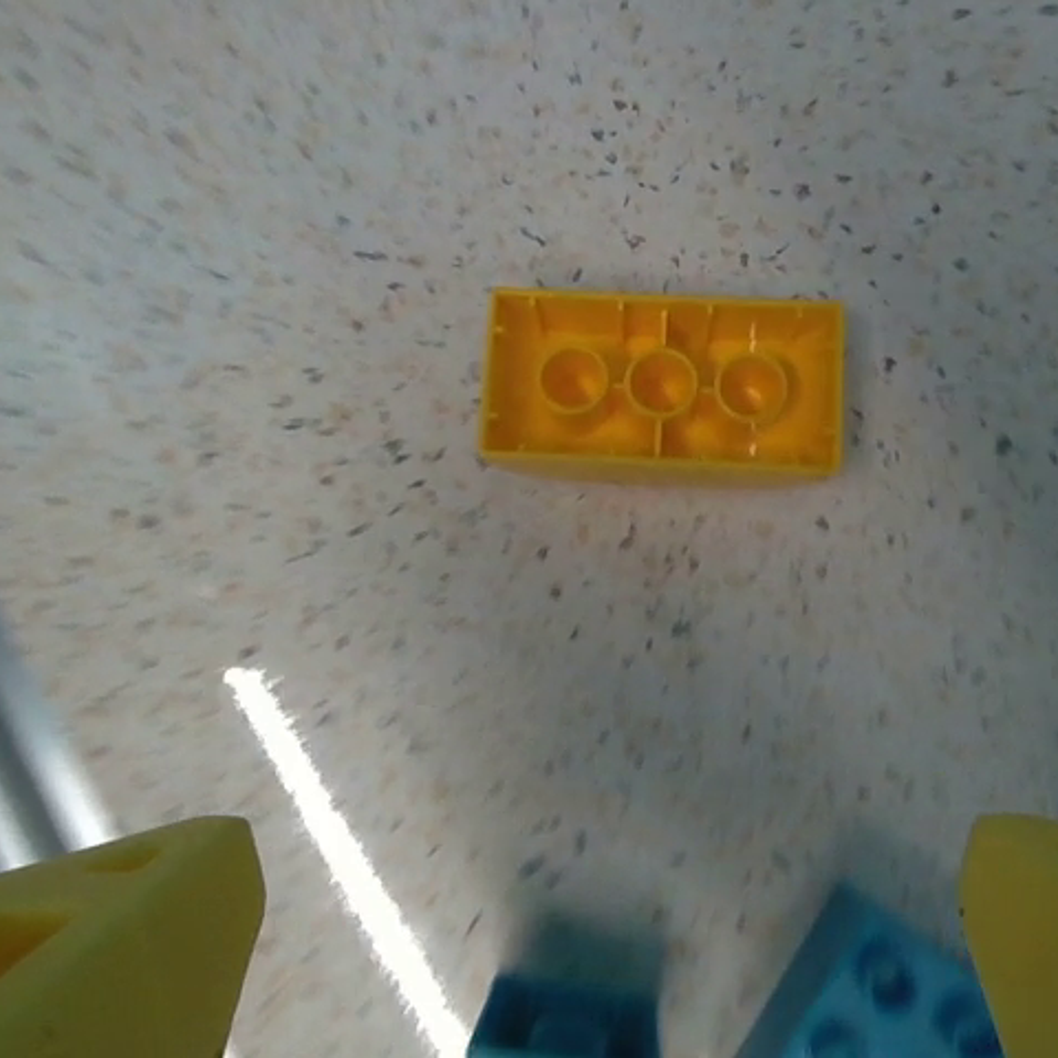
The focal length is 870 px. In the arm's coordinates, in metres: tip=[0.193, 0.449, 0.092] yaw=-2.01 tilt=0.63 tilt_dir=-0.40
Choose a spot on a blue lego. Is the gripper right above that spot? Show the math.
Blue lego: pixel (532, 1019)
Going straight down, the gripper lands at: (618, 782)
Offset right in the picture ≈ -0.016 m
Offset up in the picture ≈ -0.039 m
Picture right, in the arm's axes = (cos(yaw), sin(yaw)) = (cos(-2.01), sin(-2.01)) = (-0.425, -0.905)
Picture up, in the arm's axes = (-sin(yaw), cos(yaw)) = (0.905, -0.425)
Move = offset right · picture right + offset up · picture up = -0.016 · (-0.425, -0.905) + (-0.039) · (0.905, -0.425) = (-0.028, 0.031) m
Goal = tip + move = (0.193, 0.449) + (-0.028, 0.031) = (0.165, 0.480) m
Length of the move = √((-0.028)² + 0.031²) = 0.042 m
Lined up (within 0.02 m)? 0.042 ≥ 0.02, so no
